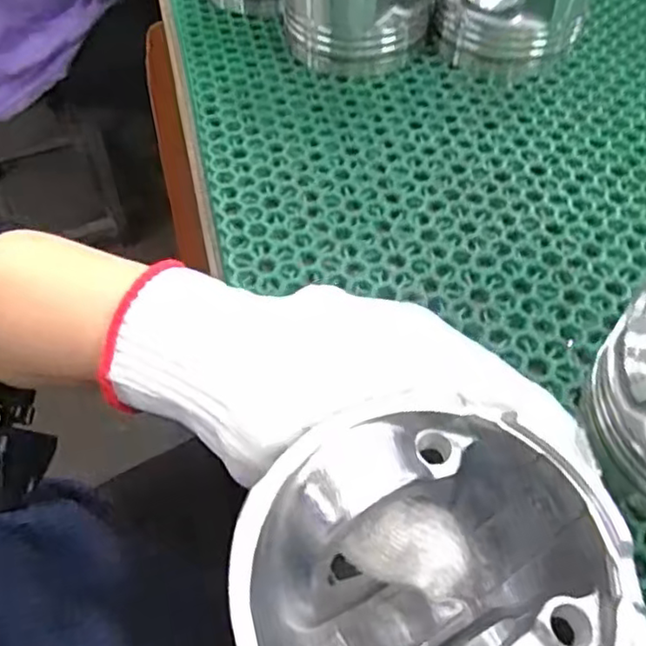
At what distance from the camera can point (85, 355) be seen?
8.95 inches

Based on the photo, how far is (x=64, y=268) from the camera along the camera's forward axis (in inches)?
9.05

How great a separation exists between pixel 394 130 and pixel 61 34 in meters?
0.582

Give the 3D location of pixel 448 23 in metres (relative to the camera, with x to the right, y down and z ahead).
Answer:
(0.079, -0.188, 0.399)

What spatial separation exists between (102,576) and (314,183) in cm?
26.9

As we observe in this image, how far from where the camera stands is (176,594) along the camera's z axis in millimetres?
444

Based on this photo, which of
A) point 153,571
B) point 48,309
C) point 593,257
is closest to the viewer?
point 48,309

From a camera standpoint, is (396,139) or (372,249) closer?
(372,249)

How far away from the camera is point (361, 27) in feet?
1.233

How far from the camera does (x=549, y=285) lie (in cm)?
31.0

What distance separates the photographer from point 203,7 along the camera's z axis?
17.46 inches

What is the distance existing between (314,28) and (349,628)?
333 mm

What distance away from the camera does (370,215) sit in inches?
13.24

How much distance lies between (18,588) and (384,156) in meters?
0.315

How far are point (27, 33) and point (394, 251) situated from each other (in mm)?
643

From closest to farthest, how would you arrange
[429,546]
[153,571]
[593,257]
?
[429,546] → [593,257] → [153,571]

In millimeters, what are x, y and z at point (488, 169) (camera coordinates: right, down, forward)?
(90, -85, 353)

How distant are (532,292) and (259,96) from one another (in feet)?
0.673

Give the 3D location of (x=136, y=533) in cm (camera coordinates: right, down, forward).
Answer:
(-12.2, 13.7, 43.5)

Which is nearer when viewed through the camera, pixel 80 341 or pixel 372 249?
pixel 80 341

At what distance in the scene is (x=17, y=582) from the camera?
37.1 centimetres

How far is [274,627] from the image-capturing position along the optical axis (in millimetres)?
191

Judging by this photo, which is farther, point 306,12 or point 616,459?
point 306,12
